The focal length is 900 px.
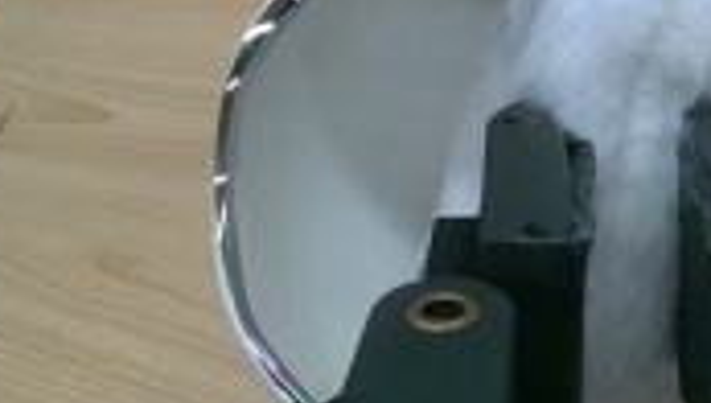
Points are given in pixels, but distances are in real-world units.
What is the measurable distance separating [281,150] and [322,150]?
0.54 inches

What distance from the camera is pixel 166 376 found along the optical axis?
0.28m

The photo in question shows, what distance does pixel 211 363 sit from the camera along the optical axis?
27.3 centimetres

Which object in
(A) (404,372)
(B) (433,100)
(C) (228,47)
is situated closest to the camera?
(A) (404,372)

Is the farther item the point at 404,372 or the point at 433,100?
the point at 433,100

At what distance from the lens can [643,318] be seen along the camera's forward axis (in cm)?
8.2

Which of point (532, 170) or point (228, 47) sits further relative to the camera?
point (228, 47)

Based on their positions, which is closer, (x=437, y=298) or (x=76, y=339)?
(x=437, y=298)

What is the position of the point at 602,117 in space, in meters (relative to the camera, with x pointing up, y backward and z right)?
(0.008, -0.081, 0.023)

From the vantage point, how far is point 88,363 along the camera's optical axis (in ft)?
0.96

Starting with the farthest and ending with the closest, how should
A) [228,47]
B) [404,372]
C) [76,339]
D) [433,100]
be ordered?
[228,47]
[76,339]
[433,100]
[404,372]

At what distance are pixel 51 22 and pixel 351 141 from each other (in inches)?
9.65

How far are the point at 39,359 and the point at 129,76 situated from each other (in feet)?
0.38

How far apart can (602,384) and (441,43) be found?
11.6cm

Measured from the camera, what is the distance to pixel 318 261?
19.0cm

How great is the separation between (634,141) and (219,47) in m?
0.29

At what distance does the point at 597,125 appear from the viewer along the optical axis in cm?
8.1

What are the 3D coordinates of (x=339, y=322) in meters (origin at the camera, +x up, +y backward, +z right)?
(-0.023, -0.180, -0.002)

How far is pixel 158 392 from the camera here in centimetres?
27.6

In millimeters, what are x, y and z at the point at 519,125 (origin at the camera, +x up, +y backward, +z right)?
(7, -84, 16)

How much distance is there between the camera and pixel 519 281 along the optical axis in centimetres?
7.2

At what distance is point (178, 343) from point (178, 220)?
0.148 ft

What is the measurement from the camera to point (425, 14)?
18.4 cm
